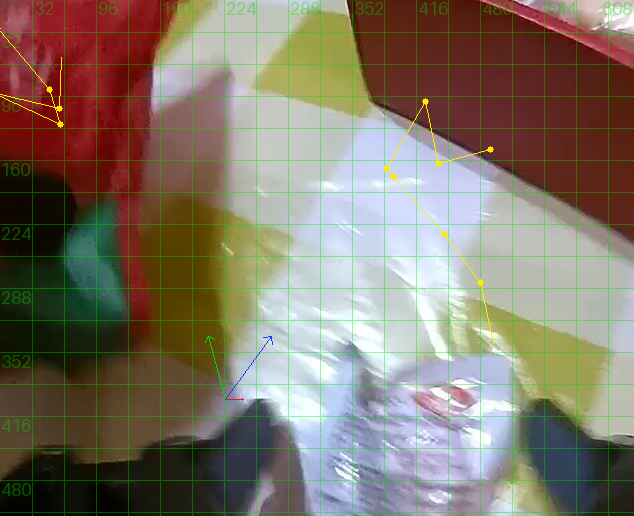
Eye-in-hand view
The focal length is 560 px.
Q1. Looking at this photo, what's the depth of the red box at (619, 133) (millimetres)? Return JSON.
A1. {"answer_mm": 132}

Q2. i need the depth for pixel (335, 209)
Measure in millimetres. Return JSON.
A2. {"answer_mm": 191}

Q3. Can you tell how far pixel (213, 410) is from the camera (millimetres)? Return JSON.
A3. {"answer_mm": 168}

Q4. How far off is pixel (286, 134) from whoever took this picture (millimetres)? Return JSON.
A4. {"answer_mm": 211}

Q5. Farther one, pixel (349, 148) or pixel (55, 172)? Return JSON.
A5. {"answer": "pixel (349, 148)"}

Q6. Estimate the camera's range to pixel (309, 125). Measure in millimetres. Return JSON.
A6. {"answer_mm": 211}

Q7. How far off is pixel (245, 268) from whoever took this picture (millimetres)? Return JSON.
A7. {"answer_mm": 188}

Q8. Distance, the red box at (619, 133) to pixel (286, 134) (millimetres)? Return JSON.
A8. {"answer_mm": 122}

